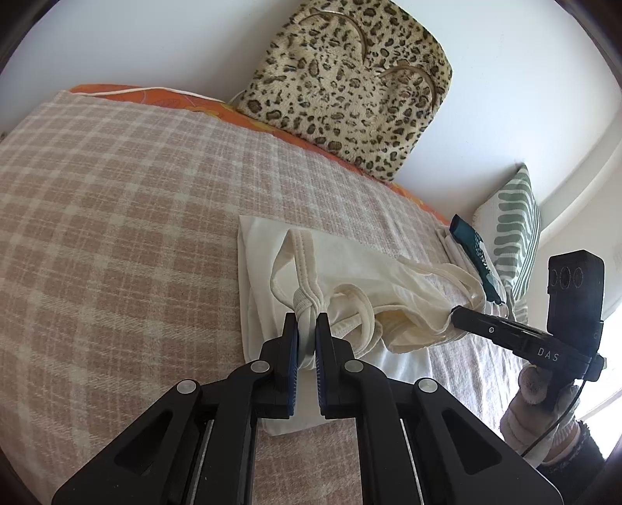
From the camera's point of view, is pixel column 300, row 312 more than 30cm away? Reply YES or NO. NO
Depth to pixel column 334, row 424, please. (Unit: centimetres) Roughly 14.1cm.
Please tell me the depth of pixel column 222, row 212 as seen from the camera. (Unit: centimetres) Its depth is about 20.1cm.
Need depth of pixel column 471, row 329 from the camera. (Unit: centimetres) Depth: 16.3cm.
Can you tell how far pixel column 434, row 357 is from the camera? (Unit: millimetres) Maybe 242mm.
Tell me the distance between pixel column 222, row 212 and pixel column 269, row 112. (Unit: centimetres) approx 25.2cm
